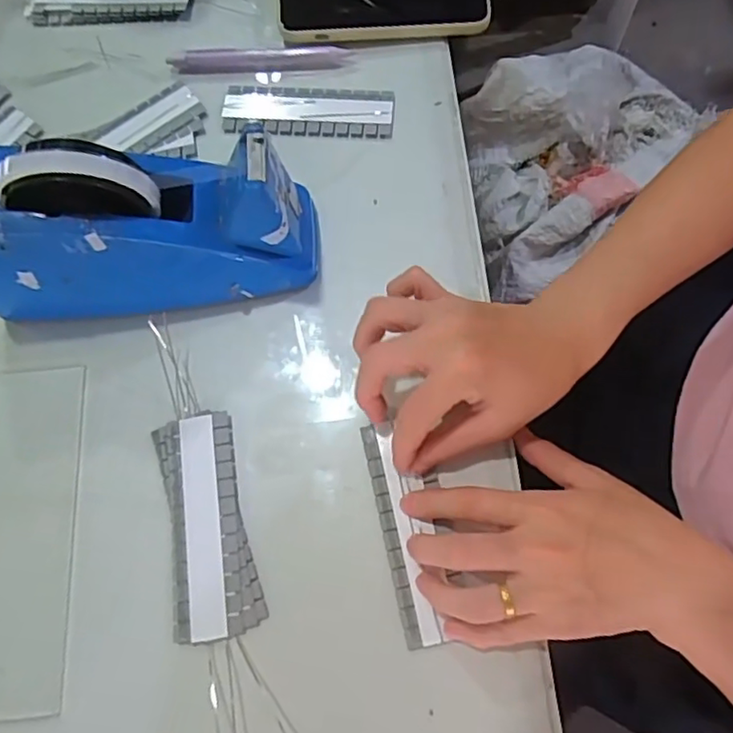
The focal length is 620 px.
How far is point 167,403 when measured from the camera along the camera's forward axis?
1.300 feet

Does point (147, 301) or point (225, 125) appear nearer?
point (147, 301)

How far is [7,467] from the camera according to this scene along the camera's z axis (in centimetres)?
39.2

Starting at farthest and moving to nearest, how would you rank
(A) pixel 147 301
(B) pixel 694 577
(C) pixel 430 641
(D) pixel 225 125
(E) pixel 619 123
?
(E) pixel 619 123 → (D) pixel 225 125 → (A) pixel 147 301 → (C) pixel 430 641 → (B) pixel 694 577

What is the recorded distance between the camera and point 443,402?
33.2 centimetres

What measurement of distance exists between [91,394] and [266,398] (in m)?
0.114

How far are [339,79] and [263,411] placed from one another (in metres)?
0.254

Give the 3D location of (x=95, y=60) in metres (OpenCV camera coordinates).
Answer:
(-0.212, -0.240, 0.477)

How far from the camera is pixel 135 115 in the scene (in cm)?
45.6

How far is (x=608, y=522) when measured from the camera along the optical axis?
31.6 cm

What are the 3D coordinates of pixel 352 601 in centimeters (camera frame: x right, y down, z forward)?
(-0.8, 13.3, 36.1)

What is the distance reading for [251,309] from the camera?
1.348 ft

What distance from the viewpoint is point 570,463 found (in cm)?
36.1

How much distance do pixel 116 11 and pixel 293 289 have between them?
281mm

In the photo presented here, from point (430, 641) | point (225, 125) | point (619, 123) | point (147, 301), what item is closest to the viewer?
point (430, 641)

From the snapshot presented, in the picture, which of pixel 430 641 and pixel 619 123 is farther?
pixel 619 123

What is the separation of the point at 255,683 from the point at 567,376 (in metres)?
0.241

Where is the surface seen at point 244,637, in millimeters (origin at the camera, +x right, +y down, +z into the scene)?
(-68, 150, 356)

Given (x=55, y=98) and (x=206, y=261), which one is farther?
(x=55, y=98)

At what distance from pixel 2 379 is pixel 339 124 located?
0.943 ft

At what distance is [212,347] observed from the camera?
40.5cm

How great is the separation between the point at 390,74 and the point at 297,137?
86mm

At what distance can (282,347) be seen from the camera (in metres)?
0.405
